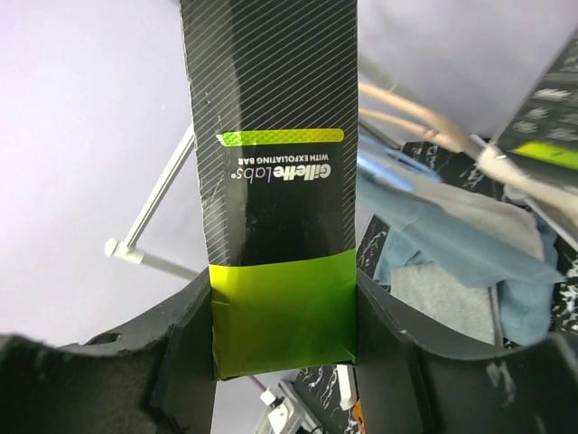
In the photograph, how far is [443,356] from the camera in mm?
56

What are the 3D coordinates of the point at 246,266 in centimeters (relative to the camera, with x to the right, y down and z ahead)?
(-1.4, 1.4, 10.8)

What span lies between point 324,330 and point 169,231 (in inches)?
28.38

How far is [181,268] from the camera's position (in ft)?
2.195

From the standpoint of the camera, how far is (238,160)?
10.1cm

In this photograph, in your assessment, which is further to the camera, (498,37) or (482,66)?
(482,66)

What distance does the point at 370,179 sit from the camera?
0.366 metres

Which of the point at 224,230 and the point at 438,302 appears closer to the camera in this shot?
the point at 224,230

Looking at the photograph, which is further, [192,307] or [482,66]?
[482,66]

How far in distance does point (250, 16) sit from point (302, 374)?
0.954m

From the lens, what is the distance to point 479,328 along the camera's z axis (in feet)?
1.888

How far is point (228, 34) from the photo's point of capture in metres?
0.095

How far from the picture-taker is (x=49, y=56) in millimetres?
599

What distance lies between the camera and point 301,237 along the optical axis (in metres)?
0.109

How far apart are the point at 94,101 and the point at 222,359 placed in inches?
27.04

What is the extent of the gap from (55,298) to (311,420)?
0.620 m

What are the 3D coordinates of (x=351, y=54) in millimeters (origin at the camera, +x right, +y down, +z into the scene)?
(17, -48, 102)

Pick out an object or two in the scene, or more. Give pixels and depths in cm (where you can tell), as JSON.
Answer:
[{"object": "lime band", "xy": [549, 154]}, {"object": "black striped box", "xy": [281, 181], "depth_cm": 10.4}]
